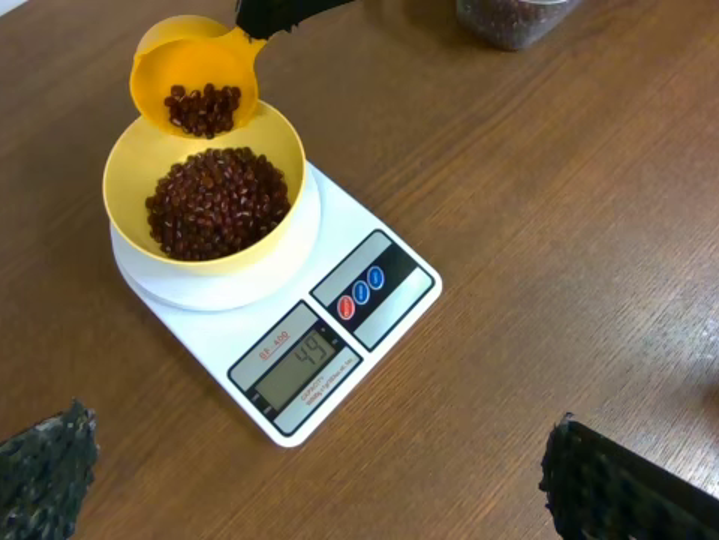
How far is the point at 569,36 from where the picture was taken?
0.45 m

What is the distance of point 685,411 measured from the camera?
1.059ft

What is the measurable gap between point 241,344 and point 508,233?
8.23 inches

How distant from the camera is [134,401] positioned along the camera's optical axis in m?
0.31

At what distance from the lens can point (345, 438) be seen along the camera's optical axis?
0.30 metres

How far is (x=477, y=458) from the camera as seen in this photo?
0.30m

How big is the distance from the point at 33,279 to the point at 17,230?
0.05 m

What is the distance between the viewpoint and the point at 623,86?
431 millimetres

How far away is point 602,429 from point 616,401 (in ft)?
0.07

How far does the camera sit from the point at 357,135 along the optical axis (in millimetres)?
399

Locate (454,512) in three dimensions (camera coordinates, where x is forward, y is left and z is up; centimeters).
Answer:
(29.2, -5.6, -14.4)

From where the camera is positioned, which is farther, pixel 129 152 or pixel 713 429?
pixel 713 429

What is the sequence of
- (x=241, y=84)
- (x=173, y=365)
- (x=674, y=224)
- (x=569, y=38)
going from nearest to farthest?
(x=241, y=84), (x=173, y=365), (x=674, y=224), (x=569, y=38)

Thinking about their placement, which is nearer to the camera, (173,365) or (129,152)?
(129,152)

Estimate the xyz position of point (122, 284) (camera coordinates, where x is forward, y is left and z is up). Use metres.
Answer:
(0.339, 0.171, -0.010)

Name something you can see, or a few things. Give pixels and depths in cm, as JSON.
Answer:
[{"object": "display", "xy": [301, 362], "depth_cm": 30.4}]

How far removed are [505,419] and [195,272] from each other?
214 mm

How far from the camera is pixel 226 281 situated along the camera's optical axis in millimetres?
297
